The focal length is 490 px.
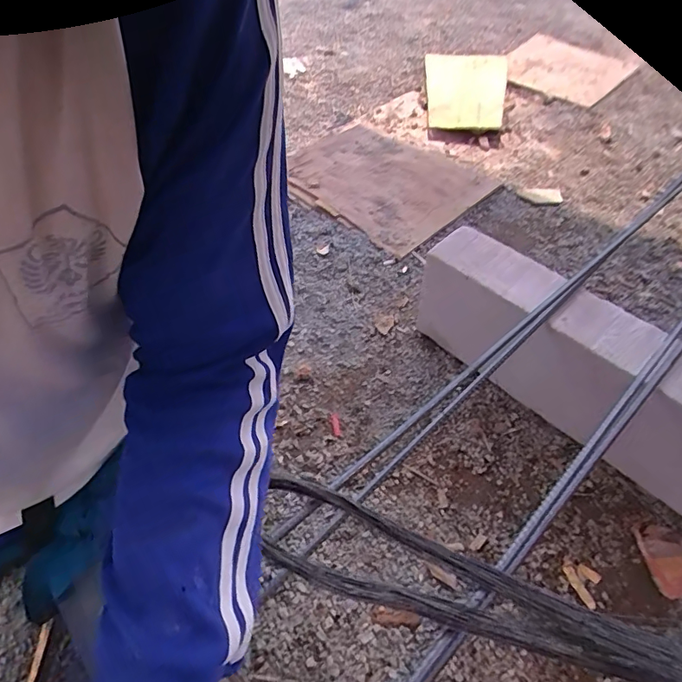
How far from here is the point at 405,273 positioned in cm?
98.0

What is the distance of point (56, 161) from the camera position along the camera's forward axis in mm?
188

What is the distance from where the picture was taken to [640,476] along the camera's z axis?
0.784m

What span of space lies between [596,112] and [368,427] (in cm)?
89.2

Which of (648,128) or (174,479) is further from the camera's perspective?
(648,128)

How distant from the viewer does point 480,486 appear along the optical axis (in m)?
0.742

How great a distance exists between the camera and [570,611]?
386mm

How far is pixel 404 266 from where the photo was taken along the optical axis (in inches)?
38.77

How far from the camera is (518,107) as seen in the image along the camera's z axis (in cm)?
122.5

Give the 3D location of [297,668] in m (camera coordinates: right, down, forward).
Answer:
(-0.053, 0.397, 0.595)

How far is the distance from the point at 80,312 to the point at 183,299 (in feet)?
0.178

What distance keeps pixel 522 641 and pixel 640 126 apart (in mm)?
1073

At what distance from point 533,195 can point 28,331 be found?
3.411 feet

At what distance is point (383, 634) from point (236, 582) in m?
0.400

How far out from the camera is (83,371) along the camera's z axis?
30.6 centimetres

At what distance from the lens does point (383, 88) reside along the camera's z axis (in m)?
1.416

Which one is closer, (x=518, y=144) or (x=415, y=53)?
(x=518, y=144)

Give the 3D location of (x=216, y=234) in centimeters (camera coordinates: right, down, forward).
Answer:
(-6.6, -5.7, 26.0)

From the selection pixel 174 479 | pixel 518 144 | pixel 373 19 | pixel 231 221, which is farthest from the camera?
pixel 373 19

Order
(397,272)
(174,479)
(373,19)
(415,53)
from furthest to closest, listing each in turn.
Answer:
(373,19), (415,53), (397,272), (174,479)

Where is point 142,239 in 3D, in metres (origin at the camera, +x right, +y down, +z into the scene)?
(-0.095, -0.049, 0.235)

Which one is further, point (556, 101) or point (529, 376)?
point (556, 101)

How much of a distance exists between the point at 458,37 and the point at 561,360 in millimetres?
1277
